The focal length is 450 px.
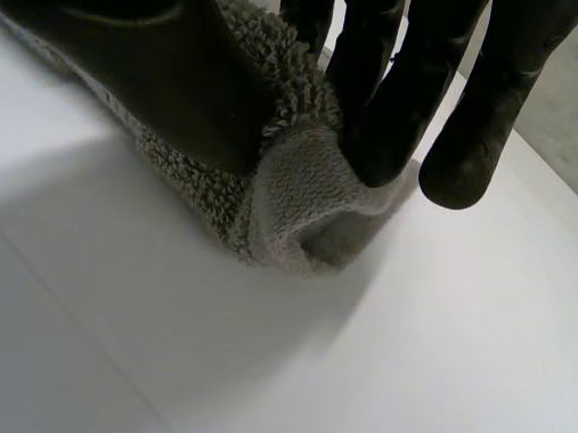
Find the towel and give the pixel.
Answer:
(296, 198)

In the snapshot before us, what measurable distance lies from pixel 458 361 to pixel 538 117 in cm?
41.8

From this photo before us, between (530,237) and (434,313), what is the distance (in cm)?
17.9

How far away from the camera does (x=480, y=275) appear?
0.258 m

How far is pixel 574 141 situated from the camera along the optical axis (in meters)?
0.502

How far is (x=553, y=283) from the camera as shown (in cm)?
31.8

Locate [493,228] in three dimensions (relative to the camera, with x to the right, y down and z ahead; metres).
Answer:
(0.145, 0.008, 0.311)

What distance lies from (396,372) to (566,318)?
193 millimetres

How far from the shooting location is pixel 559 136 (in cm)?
50.8

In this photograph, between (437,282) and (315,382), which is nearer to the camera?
(315,382)

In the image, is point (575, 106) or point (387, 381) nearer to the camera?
point (387, 381)

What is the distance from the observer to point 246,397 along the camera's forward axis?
0.452 ft

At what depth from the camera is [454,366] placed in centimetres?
20.2

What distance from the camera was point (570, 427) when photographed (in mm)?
235

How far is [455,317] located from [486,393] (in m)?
0.037

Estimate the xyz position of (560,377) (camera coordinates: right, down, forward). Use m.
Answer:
(0.159, 0.095, 0.253)

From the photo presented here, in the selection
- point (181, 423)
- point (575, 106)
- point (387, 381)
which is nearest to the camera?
point (181, 423)

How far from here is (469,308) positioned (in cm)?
23.2
